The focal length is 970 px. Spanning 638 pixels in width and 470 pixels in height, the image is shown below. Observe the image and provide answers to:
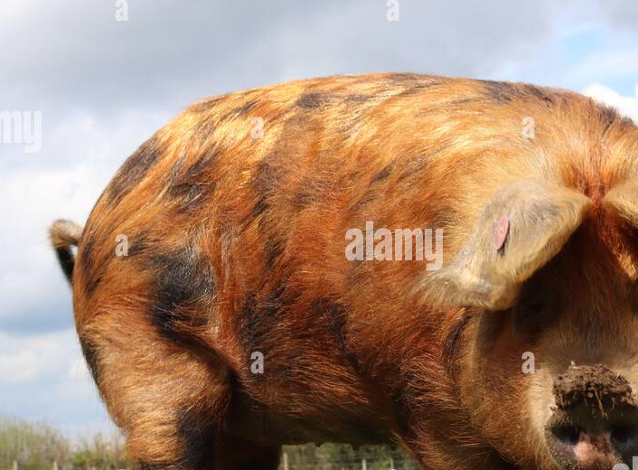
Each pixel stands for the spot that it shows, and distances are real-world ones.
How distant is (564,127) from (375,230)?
0.83 m

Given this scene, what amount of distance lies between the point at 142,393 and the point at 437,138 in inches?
68.9

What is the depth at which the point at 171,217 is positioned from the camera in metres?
4.52

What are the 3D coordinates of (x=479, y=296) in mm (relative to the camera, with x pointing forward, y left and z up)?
(2913, -486, -187)

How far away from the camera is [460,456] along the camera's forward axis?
140 inches

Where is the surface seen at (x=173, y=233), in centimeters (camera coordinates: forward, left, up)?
(448, 66, 0)

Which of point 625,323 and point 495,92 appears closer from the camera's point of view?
point 625,323

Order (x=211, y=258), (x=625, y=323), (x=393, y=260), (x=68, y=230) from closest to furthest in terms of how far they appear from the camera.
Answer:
(x=625, y=323)
(x=393, y=260)
(x=211, y=258)
(x=68, y=230)

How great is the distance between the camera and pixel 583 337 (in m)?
2.90

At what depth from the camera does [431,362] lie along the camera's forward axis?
11.7 ft

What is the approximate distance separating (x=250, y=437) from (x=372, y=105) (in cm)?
170

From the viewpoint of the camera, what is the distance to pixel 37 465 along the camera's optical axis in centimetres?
3286

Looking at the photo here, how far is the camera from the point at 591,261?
2982 millimetres

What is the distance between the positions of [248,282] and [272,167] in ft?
1.68

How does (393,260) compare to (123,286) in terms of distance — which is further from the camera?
(123,286)

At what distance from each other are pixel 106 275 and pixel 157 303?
40 centimetres

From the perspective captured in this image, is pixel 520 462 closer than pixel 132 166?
Yes

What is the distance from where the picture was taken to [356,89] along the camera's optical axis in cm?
442

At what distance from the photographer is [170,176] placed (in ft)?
15.3

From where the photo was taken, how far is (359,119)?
4204mm

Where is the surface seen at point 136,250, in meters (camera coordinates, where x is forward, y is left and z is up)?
(4.56, 0.84, -0.08)

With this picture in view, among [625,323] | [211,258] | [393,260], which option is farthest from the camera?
[211,258]

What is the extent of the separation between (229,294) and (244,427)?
0.72 metres
